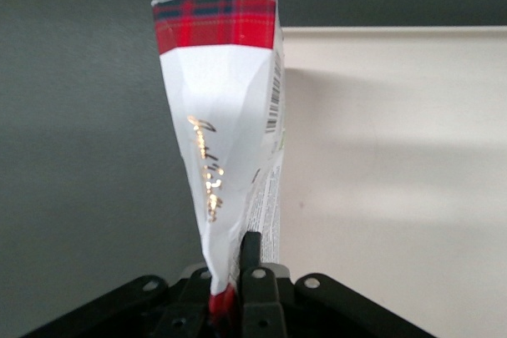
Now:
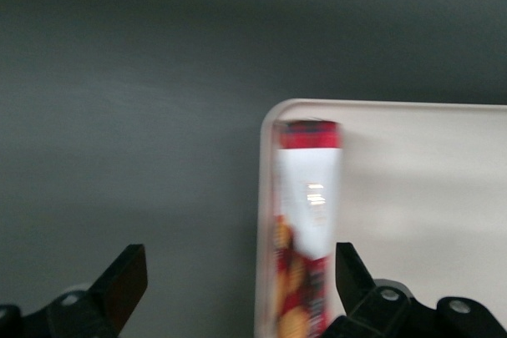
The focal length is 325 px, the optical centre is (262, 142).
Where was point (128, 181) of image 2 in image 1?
[48, 146]
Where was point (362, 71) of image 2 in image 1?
out of view
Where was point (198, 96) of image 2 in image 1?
[129, 31]
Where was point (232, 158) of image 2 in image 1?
hidden
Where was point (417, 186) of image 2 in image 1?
[419, 142]
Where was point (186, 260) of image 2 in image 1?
[128, 243]
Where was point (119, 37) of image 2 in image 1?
out of view
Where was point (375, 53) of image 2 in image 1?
out of view
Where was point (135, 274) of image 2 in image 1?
on the gripper
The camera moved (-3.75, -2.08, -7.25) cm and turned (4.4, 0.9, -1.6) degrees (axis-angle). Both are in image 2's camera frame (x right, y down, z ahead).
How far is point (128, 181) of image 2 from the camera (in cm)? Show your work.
Same point in image 1: (48, 146)
Lens distortion: small
Without the rotation = (48, 146) rotated by (-4.4, -0.9, 1.6) degrees = (40, 165)
Parallax in x = 40 - 128 = -88 px
Pixels from centre = 40 - 262 = -222 px
Depth = (focal length * move right - pixels from centre * move ahead) / parallax = (325 * (-3.75) - (-222) * (-7.25)) / (-88) = (-1218.75 - 1609.5) / (-88) = -2828.25 / (-88) = 32.1 cm
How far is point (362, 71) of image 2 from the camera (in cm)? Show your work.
Same point in image 1: out of view, so can't triangulate
Depth ≈ 30.5 cm
